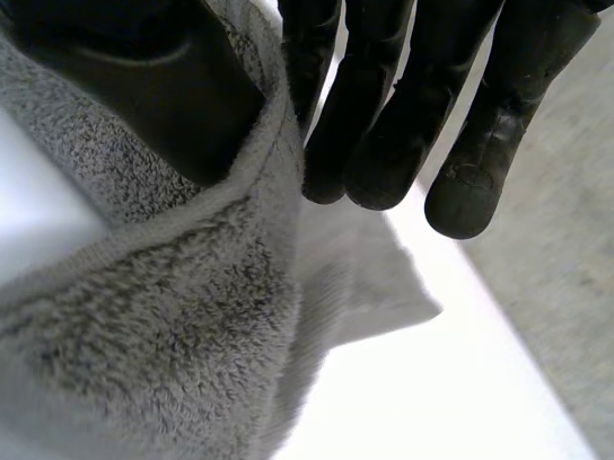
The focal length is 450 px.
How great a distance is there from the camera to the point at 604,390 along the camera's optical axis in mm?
529

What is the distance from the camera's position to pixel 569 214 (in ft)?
1.72

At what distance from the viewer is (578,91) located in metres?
0.50

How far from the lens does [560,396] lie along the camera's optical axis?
0.56 m

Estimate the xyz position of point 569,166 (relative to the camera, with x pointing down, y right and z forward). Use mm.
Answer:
(-76, 311, 518)

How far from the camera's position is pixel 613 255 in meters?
0.51

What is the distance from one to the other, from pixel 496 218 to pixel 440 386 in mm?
260

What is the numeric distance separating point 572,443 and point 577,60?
17.83 inches

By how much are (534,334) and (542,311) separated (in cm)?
3.2

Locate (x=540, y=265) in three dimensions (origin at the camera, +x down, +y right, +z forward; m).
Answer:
(0.045, 0.293, 0.548)

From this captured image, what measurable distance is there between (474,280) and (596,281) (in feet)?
0.46

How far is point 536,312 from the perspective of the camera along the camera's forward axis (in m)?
0.56

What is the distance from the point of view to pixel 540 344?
56.0cm

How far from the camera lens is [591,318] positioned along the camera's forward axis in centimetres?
52.6

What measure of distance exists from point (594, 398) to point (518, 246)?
0.688 feet

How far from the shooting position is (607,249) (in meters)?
0.51

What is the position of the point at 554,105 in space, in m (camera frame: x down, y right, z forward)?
(-0.147, 0.292, 0.517)

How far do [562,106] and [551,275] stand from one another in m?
0.20
